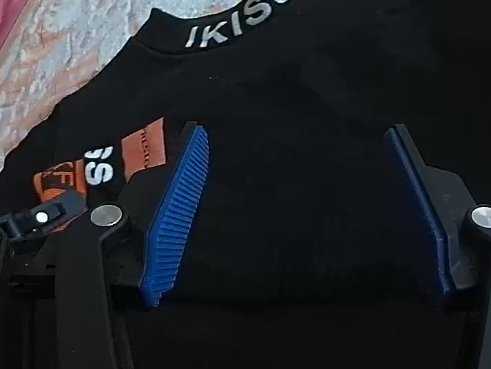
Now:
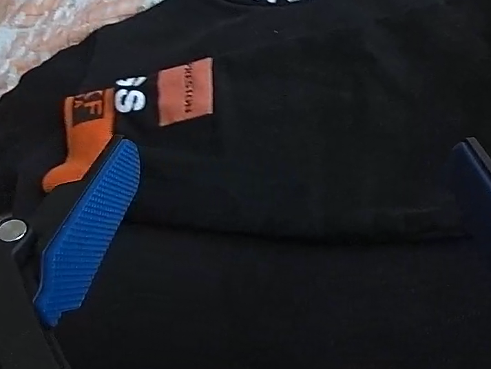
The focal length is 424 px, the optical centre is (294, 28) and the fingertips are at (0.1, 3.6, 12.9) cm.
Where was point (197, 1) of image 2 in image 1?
[138, 57]
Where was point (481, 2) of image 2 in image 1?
[422, 5]
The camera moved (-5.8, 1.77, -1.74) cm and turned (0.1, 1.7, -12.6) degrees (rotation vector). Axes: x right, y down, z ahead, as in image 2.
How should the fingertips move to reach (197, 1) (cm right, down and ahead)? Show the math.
Match in image 1: (138, 57)
Lens distortion: too large to triangulate
Depth by eye ~ 33.2 cm
Right of the camera = (x - centre x) * depth / focal length = (197 - 294) * 33.2 / 424 = -7.6 cm
Down from the camera = (y - centre y) * depth / focal length = (1 - 28) * 33.2 / 424 = -2.1 cm
From the fingertips = (right, down, depth) - fingertips = (-7.6, -2.1, 33.2) - (0.1, 3.6, 12.9) = (-7.7, -5.7, 20.3) cm
If I closed now, would that point be between the fingertips? no
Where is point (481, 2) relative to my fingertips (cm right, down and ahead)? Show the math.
Match in image 1: (422, 5)
Lens distortion: too large to triangulate
Depth by eye ~ 24.6 cm
Right of the camera ~ 11.6 cm
Down from the camera ~ -1.6 cm
From the fingertips = (right, down, depth) - fingertips = (11.6, -1.6, 24.6) - (0.1, 3.6, 12.9) = (11.5, -5.2, 11.7) cm
If I closed now, would that point be between the fingertips? no
